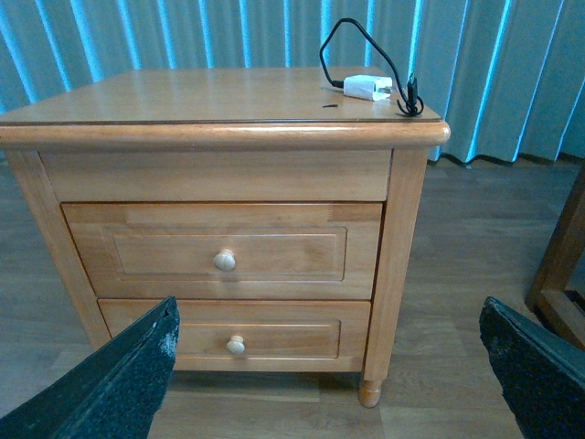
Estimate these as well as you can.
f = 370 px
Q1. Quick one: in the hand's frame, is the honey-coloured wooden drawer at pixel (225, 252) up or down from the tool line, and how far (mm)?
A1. Go 179mm down.

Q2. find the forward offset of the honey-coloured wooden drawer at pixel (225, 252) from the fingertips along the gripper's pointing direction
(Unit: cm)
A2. Roughly 28.5cm ahead of the tips.

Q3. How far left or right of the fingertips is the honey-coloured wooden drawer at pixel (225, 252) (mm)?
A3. Maybe 91mm left.

